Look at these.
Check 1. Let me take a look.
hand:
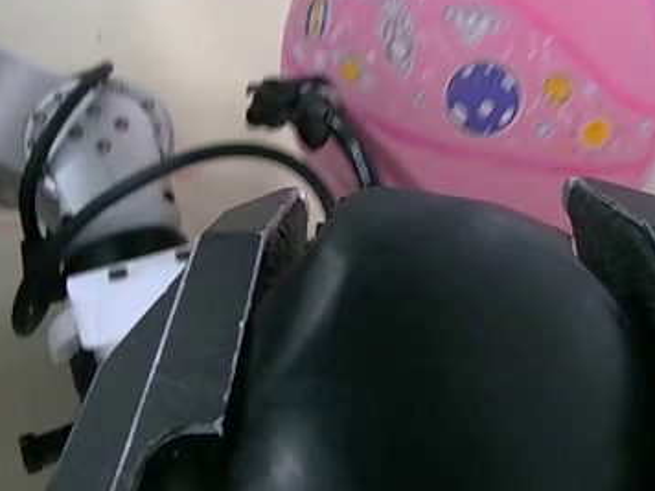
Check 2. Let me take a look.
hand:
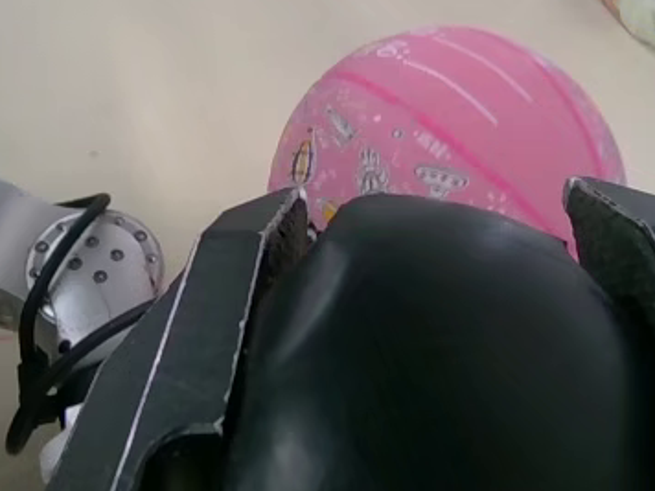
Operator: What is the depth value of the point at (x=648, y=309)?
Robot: Around 70 millimeters.
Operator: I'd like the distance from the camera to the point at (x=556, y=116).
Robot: Around 292 millimeters.
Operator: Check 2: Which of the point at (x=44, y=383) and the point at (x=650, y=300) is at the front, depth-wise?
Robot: The point at (x=650, y=300).
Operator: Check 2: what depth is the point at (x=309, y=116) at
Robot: Around 320 millimeters.
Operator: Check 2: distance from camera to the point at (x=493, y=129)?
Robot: Around 282 millimeters.
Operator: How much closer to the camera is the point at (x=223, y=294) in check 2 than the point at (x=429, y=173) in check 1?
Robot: 187 millimeters.
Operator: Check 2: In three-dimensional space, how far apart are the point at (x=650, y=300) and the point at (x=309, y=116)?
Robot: Around 262 millimeters.
